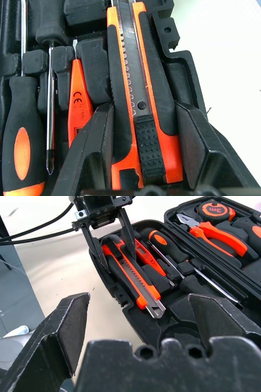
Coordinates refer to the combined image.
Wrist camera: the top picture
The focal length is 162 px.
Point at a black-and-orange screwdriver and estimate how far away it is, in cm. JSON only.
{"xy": [22, 143], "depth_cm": 9.9}
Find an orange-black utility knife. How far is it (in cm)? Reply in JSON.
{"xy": [138, 81], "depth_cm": 10.2}
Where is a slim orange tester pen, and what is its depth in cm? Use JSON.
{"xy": [79, 102], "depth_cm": 10.7}
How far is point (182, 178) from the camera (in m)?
0.09
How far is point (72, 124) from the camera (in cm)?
10.2
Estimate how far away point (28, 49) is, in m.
0.13
